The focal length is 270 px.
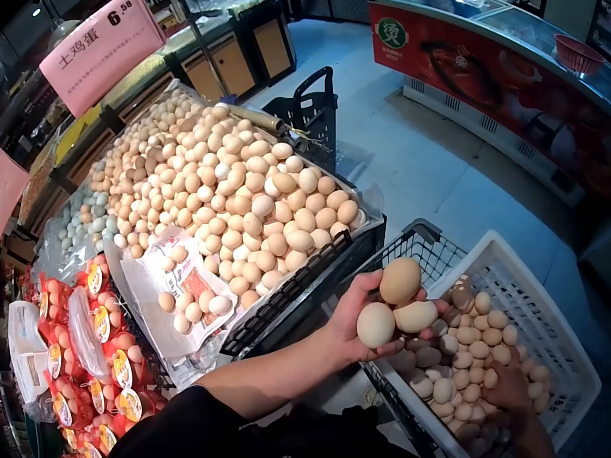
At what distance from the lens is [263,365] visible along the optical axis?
29.5 cm

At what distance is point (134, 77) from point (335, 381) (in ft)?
7.656

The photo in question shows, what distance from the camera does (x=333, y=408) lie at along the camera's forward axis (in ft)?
3.232

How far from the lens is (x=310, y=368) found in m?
0.290

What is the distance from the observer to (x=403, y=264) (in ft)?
0.847

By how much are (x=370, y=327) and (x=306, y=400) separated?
1.064 m

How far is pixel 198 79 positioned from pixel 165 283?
64.84 inches

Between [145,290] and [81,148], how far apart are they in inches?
57.26

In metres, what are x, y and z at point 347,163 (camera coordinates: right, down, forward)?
(0.259, -0.410, 1.653)

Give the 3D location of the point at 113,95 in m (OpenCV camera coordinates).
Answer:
(-1.457, -0.998, 1.476)

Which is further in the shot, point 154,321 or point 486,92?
point 486,92

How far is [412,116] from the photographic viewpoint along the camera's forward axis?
1.697 m

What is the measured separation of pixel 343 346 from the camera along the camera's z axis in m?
0.292

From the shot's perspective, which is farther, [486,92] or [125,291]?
[486,92]

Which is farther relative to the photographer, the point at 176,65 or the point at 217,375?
the point at 176,65

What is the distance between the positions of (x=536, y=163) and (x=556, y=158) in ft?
0.592

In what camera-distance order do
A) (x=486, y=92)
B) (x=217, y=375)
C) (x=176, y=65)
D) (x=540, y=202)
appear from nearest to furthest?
(x=217, y=375) < (x=486, y=92) < (x=540, y=202) < (x=176, y=65)

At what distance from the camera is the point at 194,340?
59.0cm

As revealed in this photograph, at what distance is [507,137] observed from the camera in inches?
49.18

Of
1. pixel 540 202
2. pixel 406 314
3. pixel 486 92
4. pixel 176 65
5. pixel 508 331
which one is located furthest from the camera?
pixel 176 65

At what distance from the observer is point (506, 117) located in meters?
1.131

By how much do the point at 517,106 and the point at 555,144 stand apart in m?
0.301

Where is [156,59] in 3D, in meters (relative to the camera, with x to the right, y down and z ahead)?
(-1.122, -1.248, 1.501)
